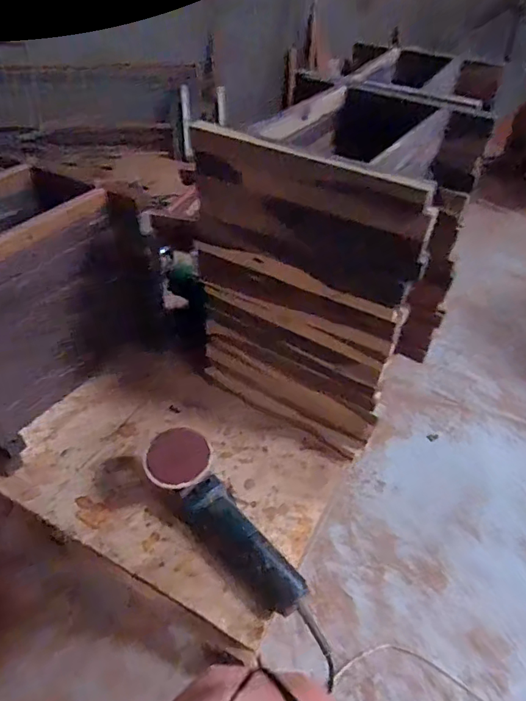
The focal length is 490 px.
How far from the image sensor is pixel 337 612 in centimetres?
129.6

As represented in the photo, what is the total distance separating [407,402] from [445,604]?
0.728 metres

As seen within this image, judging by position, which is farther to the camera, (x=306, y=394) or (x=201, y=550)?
(x=306, y=394)

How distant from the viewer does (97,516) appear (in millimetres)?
738

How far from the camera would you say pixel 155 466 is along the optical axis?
0.697 m

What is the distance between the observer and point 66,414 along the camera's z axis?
2.854 feet

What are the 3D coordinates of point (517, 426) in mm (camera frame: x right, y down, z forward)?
(926, 276, 1778)

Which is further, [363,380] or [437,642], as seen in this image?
[437,642]

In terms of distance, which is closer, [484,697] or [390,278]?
[390,278]

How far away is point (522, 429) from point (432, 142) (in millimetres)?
1387

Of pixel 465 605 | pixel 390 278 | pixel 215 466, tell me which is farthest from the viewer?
pixel 465 605

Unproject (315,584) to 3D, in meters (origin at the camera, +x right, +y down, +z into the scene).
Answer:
(0.144, 0.641, 1.340)

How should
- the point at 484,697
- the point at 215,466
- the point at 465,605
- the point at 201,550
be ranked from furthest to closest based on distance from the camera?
1. the point at 465,605
2. the point at 484,697
3. the point at 215,466
4. the point at 201,550

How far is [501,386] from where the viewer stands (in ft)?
6.276

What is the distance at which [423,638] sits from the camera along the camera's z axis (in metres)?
1.260

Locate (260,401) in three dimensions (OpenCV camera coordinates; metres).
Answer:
(-0.004, 0.093, 0.890)

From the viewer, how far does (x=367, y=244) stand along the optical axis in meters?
0.625

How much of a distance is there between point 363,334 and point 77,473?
0.503m

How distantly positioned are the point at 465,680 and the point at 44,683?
1.011 m

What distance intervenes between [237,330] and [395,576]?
94.2 cm

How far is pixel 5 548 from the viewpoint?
128.2 centimetres

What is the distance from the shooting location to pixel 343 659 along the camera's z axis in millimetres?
1209

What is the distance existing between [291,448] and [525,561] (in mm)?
1043
